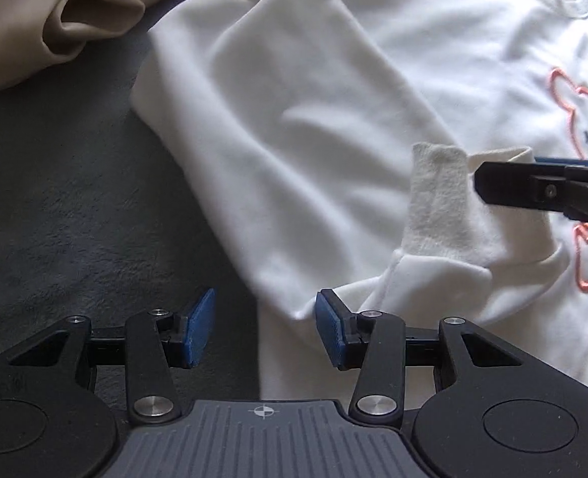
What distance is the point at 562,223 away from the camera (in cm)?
18.8

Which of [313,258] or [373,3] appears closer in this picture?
[313,258]

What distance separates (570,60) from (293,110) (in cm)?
25.0

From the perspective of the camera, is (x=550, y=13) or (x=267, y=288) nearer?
(x=267, y=288)

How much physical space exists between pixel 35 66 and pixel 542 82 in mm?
329

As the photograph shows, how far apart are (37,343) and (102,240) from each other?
11.0cm

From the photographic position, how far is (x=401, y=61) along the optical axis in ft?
0.667

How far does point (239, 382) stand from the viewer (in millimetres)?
171

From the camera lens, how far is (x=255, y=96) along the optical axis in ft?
0.573

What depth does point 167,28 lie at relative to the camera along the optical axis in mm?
162

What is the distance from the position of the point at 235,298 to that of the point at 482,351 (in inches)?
4.68

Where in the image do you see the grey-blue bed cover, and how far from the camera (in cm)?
(37, 178), 17.8 cm

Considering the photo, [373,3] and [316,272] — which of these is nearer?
[316,272]

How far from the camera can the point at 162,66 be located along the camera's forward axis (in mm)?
160

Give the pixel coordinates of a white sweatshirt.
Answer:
[364,27]

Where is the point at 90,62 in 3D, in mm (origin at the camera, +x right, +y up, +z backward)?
(-125, 108, -192)

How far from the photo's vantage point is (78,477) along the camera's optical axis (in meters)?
0.042

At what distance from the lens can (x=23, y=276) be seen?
6.60 inches

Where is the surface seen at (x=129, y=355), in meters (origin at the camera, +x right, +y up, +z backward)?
(-0.037, -0.027, -0.078)
